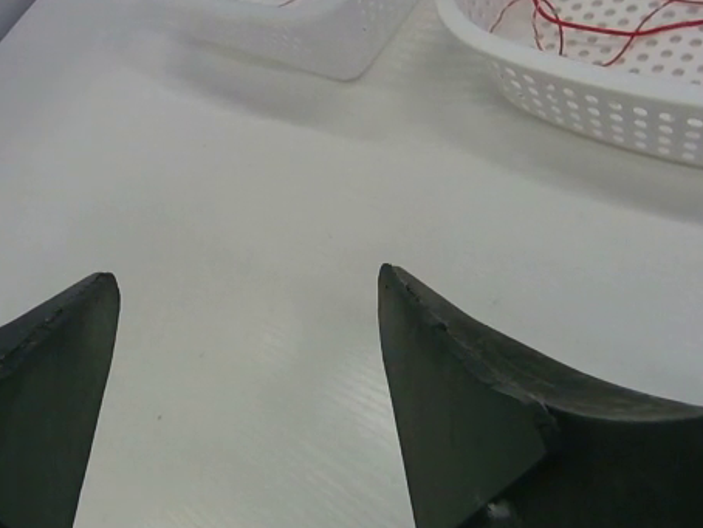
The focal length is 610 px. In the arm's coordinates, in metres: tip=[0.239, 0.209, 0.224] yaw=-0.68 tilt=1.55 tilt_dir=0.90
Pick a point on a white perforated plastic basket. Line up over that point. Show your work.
White perforated plastic basket: at (652, 104)
Where the gripper would land: (435, 482)
Gap right in the picture ~ 0.137 m
Gap up in the picture ~ 0.122 m
Picture right, in the arm's axes = (cos(yaw), sin(yaw)) = (cos(-0.68), sin(-0.68)) = (0.778, -0.629)
Picture up, in the arm's axes = (-sin(yaw), cos(yaw)) = (0.629, 0.778)
Move = gap right * picture right + gap up * picture up = 0.137 * (0.778, -0.629) + 0.122 * (0.629, 0.778) = (0.183, 0.009) m
Goal = tip + move = (0.239, 0.209) + (0.183, 0.009) = (0.422, 0.218) m
Length of the move = sqrt(0.183**2 + 0.009**2) = 0.183 m
Lined up already (within 0.02 m)? 0.183 >= 0.02, so no
